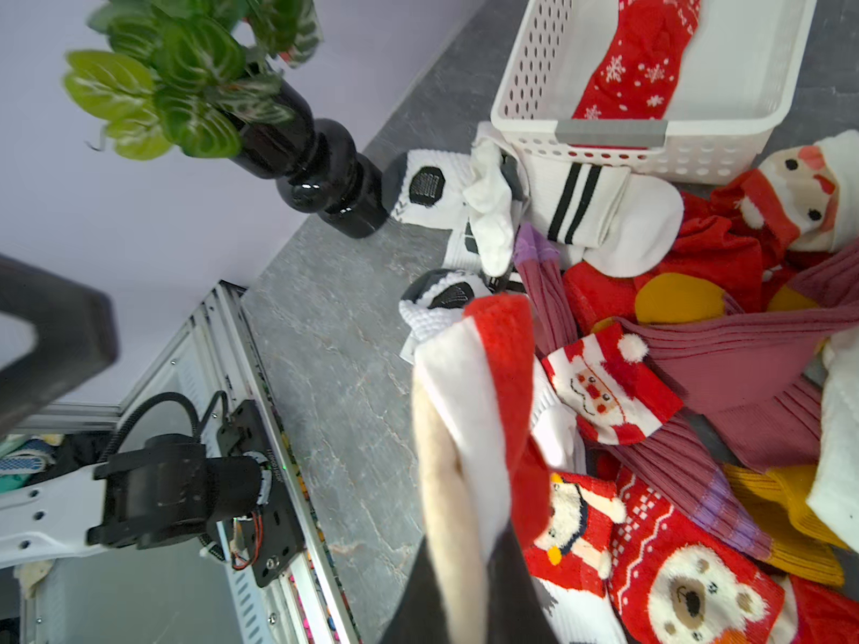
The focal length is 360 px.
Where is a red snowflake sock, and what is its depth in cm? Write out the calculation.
Location: (630, 88)
Edges: (609, 48), (678, 75)
Span in the image = sqrt((678 - 609)^2 + (75 - 48)^2) = 74 px
Physical span ≈ 6.8 cm
Distance from the camera = focal length * physical span / span in the image = 360 * 6.8 / 74 = 33.1 cm
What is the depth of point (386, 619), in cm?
6.1
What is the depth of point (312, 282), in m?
0.492
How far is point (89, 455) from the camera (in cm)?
57.4
